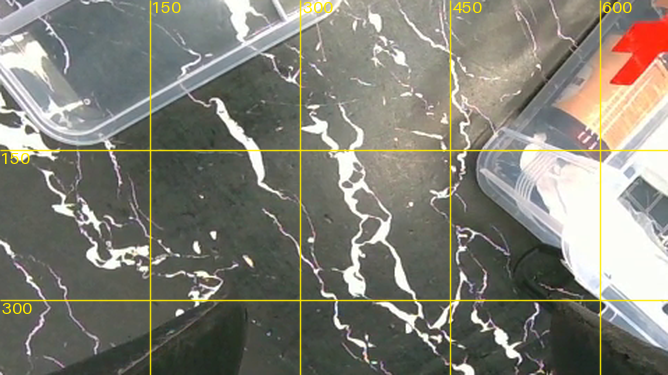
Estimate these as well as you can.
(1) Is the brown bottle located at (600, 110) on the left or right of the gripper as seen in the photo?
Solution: Right
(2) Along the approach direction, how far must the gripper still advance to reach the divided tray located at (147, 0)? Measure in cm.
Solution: Approximately 16.6 cm
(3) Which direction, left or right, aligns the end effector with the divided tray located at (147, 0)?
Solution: Left
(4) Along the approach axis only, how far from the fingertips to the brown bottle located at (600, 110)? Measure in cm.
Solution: Approximately 12.8 cm
